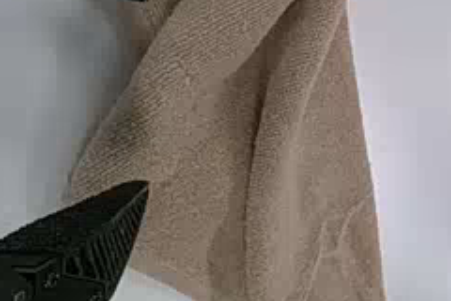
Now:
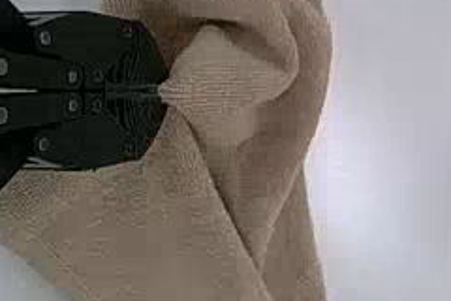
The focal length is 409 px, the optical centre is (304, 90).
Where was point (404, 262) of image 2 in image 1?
[416, 221]
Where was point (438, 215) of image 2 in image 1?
[448, 171]
